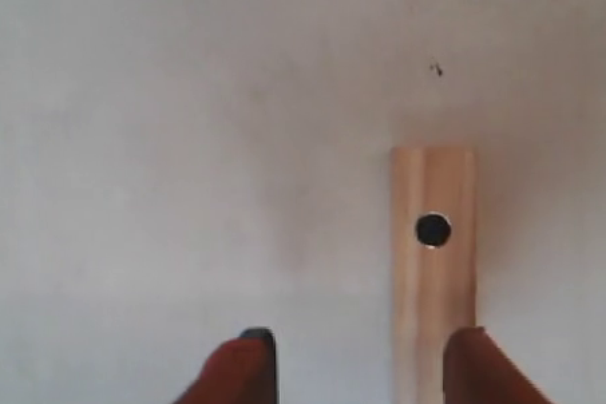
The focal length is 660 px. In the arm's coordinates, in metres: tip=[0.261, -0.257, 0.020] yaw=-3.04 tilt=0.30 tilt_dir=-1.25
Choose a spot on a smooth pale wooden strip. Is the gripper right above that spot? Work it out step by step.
Smooth pale wooden strip: pixel (432, 177)
Where the gripper would land: (373, 331)
Gap right in the image ≈ 0.013 m
Gap up in the image ≈ 0.036 m
Image right, in the arm's axes = (cos(yaw), sin(yaw)) = (cos(-3.04), sin(-3.04)) = (-0.995, -0.101)
Image up, in the arm's axes = (-sin(yaw), cos(yaw)) = (0.101, -0.995)
Move = gap right × image right + gap up × image up = 0.013 × (-0.995, -0.101) + 0.036 × (0.101, -0.995) = (-0.009, -0.037) m
Target = tip + move = (0.261, -0.257) + (-0.009, -0.037) = (0.252, -0.294) m
Distance to move = √((-0.009)² + (-0.037)²) = 0.038 m
Lined up (within 0.02 m)? 0.038 ≥ 0.02, so no
